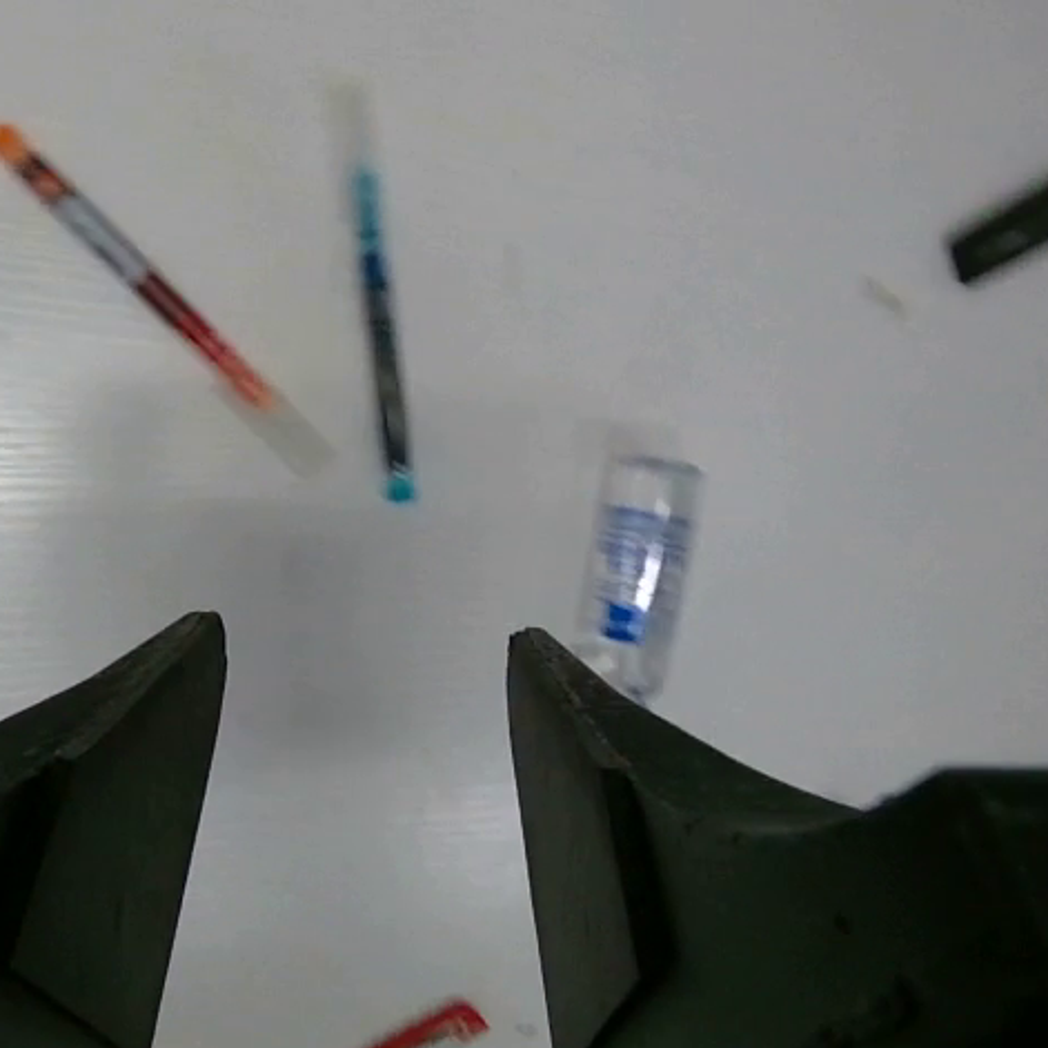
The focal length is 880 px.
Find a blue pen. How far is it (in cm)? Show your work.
Location: (348, 99)
Edge pixels: (350, 85), (403, 502)
Size in pixels = √((403 - 350)² + (502 - 85)²) = 420 px
Actual size ≈ 14.2 cm
Distance = focal length × actual size / size in pixels = 880 × 14.2 / 420 = 29.8 cm
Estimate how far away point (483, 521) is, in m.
0.321
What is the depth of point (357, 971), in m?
0.321
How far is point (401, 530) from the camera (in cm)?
31.2
